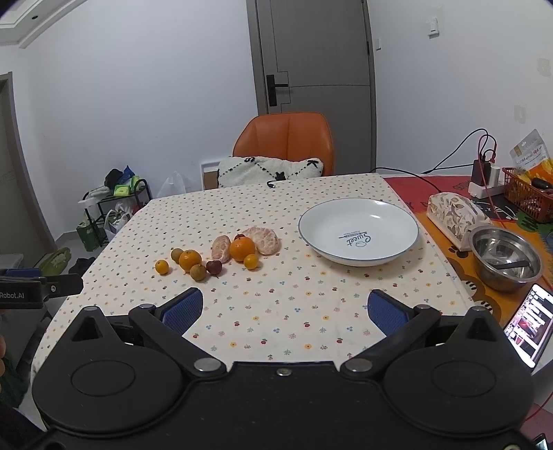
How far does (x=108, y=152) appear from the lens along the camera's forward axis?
1.760m

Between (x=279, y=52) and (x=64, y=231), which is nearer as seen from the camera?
(x=279, y=52)

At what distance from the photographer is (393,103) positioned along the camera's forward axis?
1415 millimetres

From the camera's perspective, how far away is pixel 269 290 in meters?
0.359

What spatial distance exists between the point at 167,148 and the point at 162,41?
0.878 metres

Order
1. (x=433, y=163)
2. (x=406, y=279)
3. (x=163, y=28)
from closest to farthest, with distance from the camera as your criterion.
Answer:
(x=406, y=279) → (x=433, y=163) → (x=163, y=28)

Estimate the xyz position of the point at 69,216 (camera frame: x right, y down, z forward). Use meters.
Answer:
(-2.254, -0.121, 2.014)

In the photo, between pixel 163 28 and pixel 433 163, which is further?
pixel 163 28

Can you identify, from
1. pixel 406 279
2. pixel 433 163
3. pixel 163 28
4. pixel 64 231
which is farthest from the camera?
pixel 64 231

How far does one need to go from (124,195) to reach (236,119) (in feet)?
3.418

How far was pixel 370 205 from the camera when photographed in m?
0.486

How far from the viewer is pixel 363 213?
1.597 feet

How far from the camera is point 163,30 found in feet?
4.376

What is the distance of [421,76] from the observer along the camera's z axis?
1025mm

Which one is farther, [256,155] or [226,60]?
[226,60]

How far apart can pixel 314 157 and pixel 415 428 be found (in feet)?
3.541

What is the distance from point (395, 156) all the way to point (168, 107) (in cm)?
166.9

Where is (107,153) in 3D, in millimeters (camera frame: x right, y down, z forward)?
(-1513, -643, 1763)

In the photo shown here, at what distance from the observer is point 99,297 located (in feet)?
1.174

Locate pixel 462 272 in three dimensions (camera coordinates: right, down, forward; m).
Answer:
(0.285, 0.071, 0.335)

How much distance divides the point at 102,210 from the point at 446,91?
8.728 ft

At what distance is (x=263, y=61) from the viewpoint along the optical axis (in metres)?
1.534

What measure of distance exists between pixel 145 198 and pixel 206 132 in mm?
750
